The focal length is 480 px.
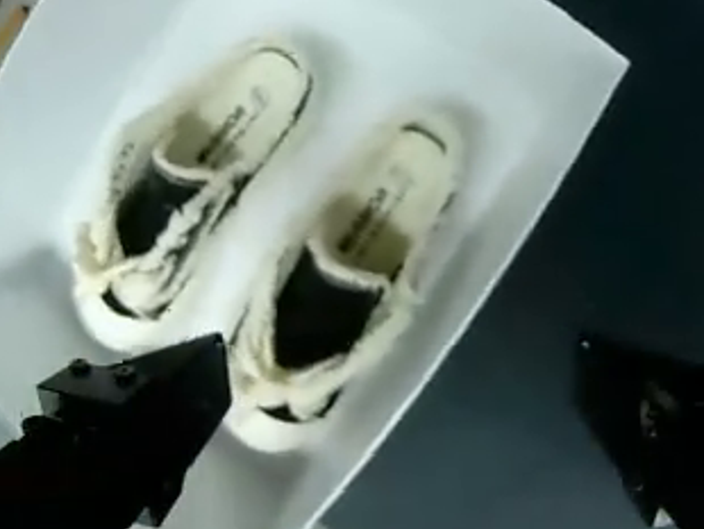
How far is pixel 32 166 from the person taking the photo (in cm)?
29.5

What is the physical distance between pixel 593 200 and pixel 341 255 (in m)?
0.189

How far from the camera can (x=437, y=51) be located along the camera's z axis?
31.6 centimetres

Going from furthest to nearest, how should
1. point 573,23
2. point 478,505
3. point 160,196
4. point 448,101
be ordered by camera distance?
point 478,505 > point 448,101 > point 160,196 > point 573,23

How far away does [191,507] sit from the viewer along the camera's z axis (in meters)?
0.303

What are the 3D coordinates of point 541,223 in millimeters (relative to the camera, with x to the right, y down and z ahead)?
(137, -27, 328)

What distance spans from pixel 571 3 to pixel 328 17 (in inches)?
7.50

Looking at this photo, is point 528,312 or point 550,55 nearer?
point 550,55

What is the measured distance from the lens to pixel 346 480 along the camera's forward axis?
0.220 metres

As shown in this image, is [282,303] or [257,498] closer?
[282,303]

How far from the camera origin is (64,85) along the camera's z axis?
27.6 cm

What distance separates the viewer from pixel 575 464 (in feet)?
1.158

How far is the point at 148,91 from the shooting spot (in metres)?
0.346

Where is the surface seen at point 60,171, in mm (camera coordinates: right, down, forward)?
(-239, -64, 334)

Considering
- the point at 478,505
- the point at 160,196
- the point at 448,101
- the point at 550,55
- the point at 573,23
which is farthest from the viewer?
the point at 478,505

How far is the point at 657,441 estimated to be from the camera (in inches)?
2.68

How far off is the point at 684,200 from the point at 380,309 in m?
0.258

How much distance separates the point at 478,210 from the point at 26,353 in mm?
355

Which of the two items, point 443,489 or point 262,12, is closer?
point 262,12

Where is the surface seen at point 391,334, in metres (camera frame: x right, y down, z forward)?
(0.020, 0.036, 0.245)

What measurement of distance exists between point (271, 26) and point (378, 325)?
0.236 m

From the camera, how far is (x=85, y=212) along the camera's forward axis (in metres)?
0.366
